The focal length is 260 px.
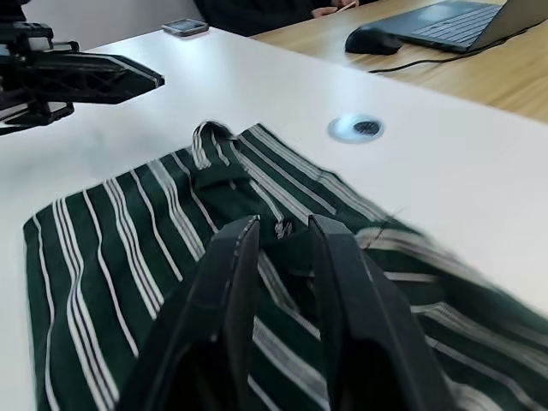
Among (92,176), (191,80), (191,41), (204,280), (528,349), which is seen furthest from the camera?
(191,41)

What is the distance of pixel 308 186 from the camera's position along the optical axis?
0.23 meters

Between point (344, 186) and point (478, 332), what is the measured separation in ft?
0.44

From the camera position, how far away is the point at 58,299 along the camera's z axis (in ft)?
0.58

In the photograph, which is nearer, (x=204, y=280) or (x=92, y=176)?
(x=204, y=280)

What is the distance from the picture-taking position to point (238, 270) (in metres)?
0.07

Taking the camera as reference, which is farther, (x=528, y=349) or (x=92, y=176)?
(x=92, y=176)

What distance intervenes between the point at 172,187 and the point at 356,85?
0.996 feet

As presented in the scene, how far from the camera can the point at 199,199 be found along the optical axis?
8.73 inches

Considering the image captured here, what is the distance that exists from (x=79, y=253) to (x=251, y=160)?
0.16 m

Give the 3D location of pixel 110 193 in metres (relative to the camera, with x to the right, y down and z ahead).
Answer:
(-0.158, -0.021, 0.246)

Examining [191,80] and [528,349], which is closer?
[528,349]

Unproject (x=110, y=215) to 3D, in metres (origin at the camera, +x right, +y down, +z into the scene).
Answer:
(-0.143, 0.000, 0.222)

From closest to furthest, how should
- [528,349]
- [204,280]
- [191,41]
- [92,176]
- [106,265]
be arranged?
1. [204,280]
2. [528,349]
3. [106,265]
4. [92,176]
5. [191,41]

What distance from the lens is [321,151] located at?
0.27 meters

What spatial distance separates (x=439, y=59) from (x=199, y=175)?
17.59 inches

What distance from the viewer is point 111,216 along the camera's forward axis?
22.1 cm

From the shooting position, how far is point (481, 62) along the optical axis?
15.96 inches

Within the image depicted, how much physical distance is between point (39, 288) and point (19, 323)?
0.02 m

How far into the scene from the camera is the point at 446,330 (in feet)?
0.46

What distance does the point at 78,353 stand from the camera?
149mm

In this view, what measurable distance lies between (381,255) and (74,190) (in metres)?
0.30

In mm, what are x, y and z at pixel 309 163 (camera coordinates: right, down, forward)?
(31, -51, 252)
